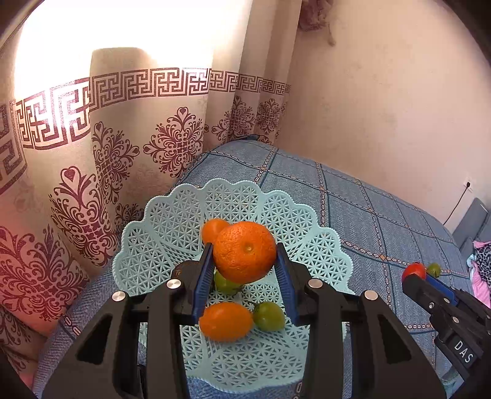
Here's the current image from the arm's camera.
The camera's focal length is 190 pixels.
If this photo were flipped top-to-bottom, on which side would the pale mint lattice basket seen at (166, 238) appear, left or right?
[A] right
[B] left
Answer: B
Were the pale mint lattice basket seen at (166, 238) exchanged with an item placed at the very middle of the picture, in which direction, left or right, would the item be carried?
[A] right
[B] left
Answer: B
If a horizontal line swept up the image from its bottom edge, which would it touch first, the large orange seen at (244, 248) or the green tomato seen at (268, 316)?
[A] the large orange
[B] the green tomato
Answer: B
